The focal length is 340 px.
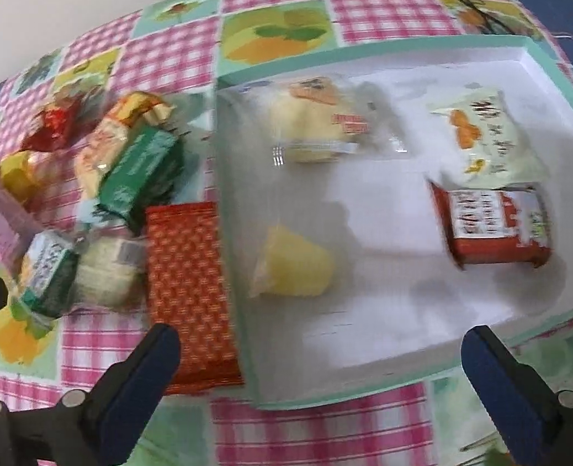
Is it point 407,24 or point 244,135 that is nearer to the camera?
point 244,135

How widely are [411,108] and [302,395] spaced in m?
0.217

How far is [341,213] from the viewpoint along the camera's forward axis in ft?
0.701

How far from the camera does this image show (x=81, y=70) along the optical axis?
34.4cm

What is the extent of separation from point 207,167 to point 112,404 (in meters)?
0.203

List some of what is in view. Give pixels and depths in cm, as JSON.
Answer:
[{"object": "pale bag", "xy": [489, 138], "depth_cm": 19.5}, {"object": "tray", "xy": [394, 224], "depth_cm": 20.5}, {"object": "jelly cup", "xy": [296, 262], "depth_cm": 17.4}, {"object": "bun", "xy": [312, 130], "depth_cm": 19.4}, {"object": "orange pack", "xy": [188, 290], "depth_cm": 19.5}, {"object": "red pack", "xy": [494, 229], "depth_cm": 16.7}]

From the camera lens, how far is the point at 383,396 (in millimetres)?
168

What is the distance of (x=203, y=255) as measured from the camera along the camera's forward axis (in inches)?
8.10

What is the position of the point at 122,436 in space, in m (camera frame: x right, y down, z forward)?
(-0.044, 0.052, 0.069)

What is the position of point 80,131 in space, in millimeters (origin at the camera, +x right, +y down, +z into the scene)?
(-218, -103, 298)

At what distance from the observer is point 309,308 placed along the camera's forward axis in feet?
0.635

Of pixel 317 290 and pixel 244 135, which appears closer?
pixel 317 290

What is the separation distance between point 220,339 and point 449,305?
13.3 cm

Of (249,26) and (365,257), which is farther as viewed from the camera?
(249,26)

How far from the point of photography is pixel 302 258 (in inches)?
6.93

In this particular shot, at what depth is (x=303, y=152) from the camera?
0.662 feet

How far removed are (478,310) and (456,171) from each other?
0.317 ft

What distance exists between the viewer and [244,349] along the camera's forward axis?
170 millimetres
